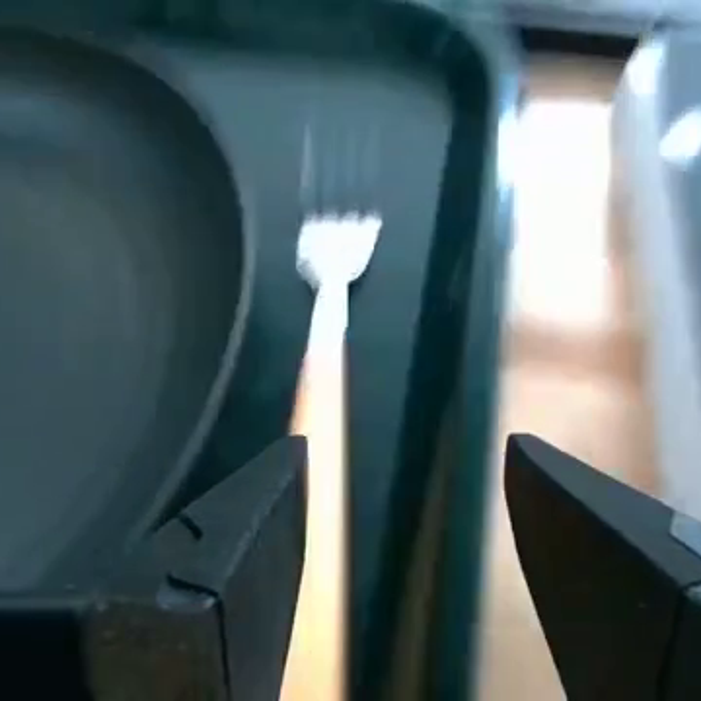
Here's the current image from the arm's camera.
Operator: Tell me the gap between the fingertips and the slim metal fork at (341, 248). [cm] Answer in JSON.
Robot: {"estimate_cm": 9.7}
